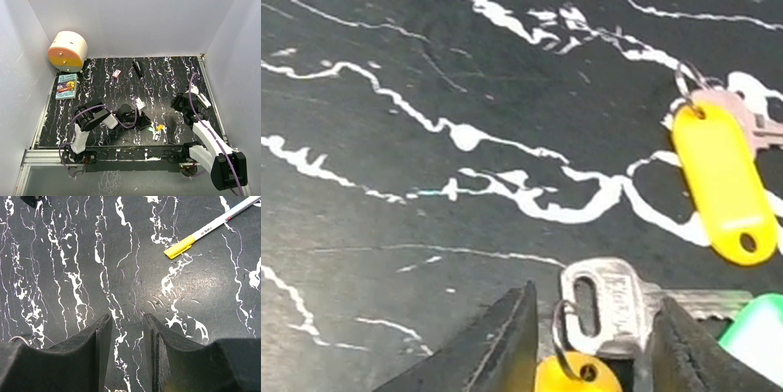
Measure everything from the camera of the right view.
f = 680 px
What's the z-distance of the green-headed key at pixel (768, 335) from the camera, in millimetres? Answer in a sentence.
The green-headed key at pixel (768, 335) is at a depth of 161 mm.
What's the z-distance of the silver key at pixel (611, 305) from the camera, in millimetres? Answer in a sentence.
The silver key at pixel (611, 305) is at a depth of 157 mm.
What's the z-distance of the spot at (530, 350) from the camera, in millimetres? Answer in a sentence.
The spot at (530, 350) is at a depth of 135 mm.
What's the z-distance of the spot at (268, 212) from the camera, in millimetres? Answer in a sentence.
The spot at (268, 212) is at a depth of 148 mm.
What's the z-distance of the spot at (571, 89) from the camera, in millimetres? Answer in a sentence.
The spot at (571, 89) is at a depth of 185 mm.
